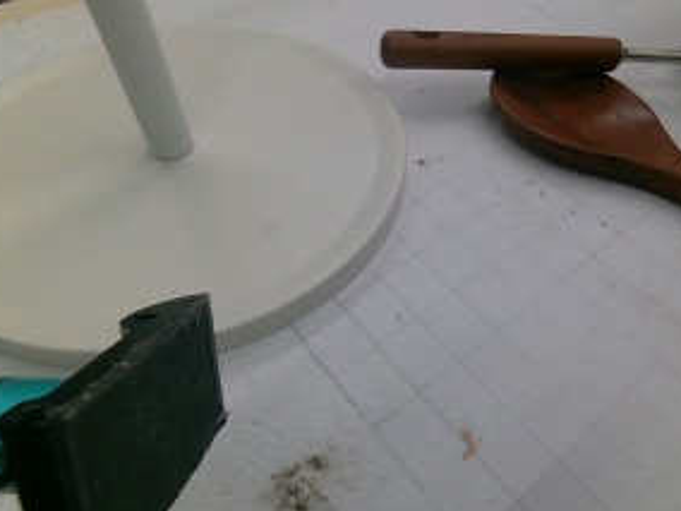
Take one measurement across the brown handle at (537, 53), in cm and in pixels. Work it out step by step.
Actual size ≈ 12.5 cm
Endpoints: (382, 48), (621, 56)
Size in the image = √((621 − 382)² + (56 − 48)²) = 239 px
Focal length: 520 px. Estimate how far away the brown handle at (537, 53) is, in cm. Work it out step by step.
Depth = focal length × actual size / size in the image = 520 × 12.5 / 239 = 27.2 cm
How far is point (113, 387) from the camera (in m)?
0.063
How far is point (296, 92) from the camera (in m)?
0.263
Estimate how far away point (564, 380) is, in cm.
18.7
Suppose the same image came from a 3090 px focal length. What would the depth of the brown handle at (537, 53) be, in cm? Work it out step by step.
Depth = focal length × actual size / size in the image = 3090 × 12.5 / 239 = 161.6 cm
